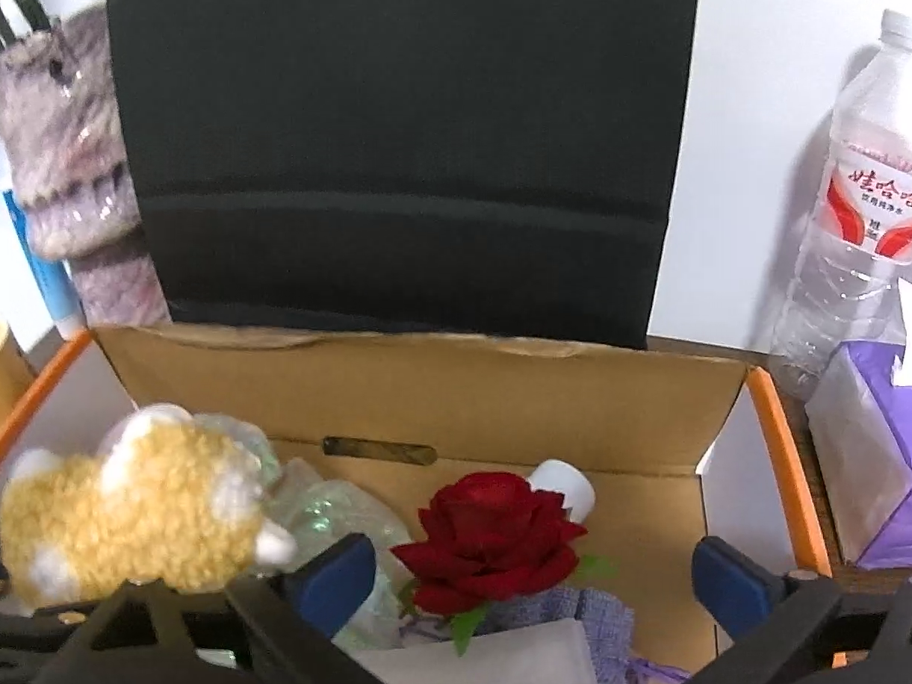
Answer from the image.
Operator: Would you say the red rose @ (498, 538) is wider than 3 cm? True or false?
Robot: true
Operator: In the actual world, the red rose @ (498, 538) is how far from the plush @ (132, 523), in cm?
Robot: 10.7 cm
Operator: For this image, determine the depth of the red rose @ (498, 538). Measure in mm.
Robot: 159 mm
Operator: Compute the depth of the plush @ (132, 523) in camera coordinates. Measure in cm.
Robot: 12.2 cm
